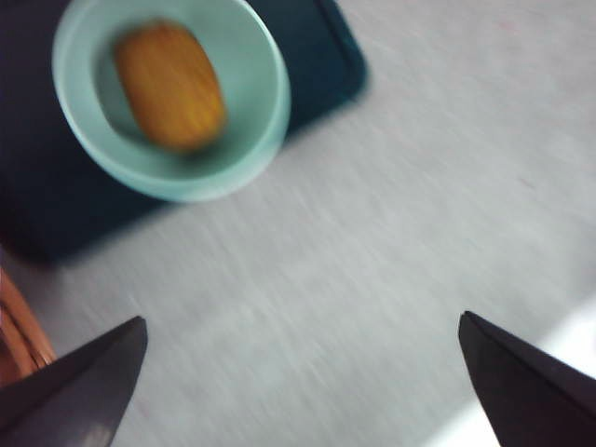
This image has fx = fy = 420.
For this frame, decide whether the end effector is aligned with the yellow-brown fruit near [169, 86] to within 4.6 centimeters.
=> No.
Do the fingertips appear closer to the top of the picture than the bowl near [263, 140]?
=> No.
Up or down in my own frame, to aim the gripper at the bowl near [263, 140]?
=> up
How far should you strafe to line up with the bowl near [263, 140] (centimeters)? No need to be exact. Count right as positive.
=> -3
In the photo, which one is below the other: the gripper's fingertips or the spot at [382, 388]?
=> The spot at [382, 388].
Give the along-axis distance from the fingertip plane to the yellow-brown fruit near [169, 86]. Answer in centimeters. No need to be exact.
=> 16
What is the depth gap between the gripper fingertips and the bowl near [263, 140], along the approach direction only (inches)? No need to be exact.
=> 6
